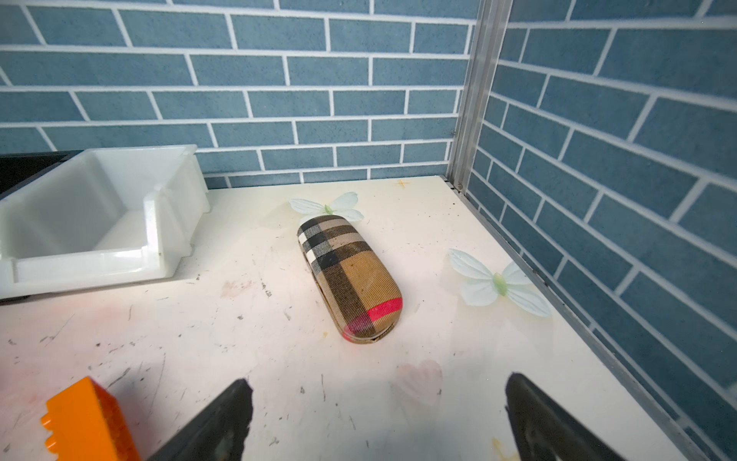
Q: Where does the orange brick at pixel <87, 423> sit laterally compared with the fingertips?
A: 17 centimetres to the left
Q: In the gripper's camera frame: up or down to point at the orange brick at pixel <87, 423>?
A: down
